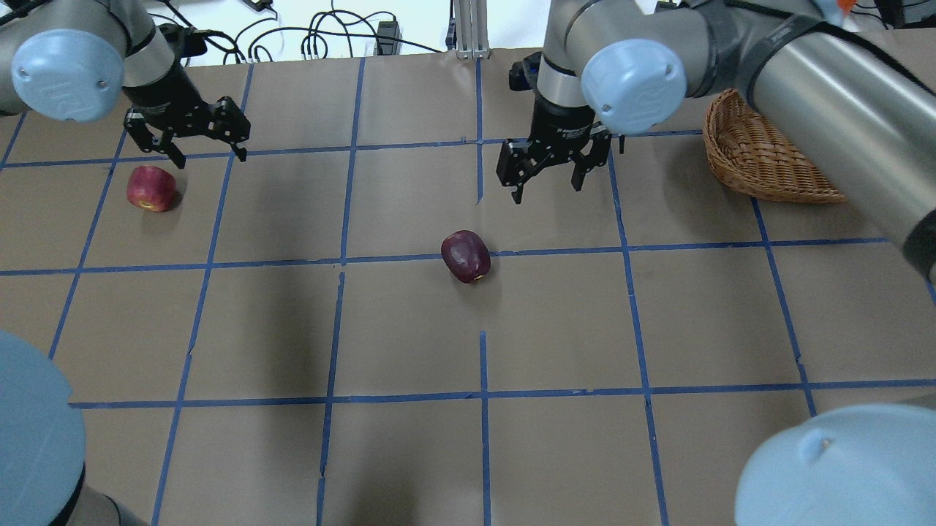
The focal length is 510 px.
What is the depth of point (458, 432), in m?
0.769
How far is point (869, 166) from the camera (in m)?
0.328
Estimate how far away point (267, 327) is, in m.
0.850
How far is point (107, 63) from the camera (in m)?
0.465
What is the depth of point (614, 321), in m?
0.822
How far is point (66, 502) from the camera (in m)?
0.255
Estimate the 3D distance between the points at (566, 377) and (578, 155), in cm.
34.1
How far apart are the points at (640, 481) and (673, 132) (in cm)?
62.0
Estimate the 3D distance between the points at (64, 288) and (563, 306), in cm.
87.2
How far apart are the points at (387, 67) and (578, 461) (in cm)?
84.6
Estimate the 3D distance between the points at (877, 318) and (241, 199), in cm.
109.8
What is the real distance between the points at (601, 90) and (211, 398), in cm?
73.5
